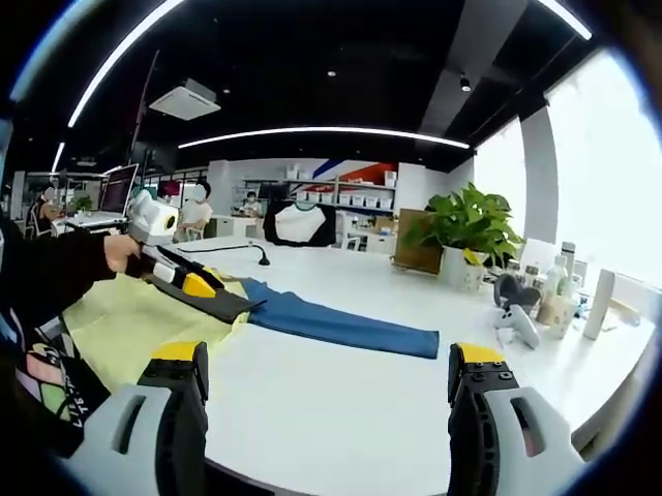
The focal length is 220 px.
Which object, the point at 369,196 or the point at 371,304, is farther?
the point at 369,196

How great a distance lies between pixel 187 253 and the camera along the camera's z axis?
0.716m

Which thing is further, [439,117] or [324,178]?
[324,178]

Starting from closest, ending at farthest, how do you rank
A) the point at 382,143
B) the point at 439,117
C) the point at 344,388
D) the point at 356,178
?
the point at 344,388 → the point at 439,117 → the point at 382,143 → the point at 356,178

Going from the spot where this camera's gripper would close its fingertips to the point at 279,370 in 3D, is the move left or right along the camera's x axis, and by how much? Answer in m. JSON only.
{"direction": "left", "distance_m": 0.069}

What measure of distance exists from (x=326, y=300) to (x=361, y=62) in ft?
9.137

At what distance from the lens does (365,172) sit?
5268 millimetres

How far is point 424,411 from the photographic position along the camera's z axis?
6.33 inches

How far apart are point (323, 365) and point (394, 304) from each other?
0.278 meters

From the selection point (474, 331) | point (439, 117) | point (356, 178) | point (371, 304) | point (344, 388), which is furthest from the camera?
point (356, 178)

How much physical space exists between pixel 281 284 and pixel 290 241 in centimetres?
70.8

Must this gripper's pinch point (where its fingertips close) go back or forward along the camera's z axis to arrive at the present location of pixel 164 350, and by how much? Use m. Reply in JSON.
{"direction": "back", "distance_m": 0.050}

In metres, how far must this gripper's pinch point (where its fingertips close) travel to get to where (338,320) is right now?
0.243

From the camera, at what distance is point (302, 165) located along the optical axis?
5.515m

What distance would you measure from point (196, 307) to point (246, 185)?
6.065 metres

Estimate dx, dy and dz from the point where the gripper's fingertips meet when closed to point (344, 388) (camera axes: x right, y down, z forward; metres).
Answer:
(0.006, 0.101, 0.076)

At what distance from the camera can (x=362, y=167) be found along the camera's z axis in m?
5.278

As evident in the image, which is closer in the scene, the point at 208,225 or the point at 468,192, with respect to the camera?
the point at 468,192

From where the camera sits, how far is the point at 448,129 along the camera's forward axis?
3102mm

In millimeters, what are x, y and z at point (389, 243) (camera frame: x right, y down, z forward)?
(846, -47, 2974)

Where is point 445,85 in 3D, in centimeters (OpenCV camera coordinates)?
(146.0, -203.0, 187.6)

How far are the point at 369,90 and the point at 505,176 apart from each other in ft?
7.931

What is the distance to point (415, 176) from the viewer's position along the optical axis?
5.012m

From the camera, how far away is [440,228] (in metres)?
0.664

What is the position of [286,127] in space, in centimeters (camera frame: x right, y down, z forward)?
(-85.9, -239.0, 385.0)

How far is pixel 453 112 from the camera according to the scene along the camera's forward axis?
2.451 meters

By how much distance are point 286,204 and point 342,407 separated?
135.6 cm
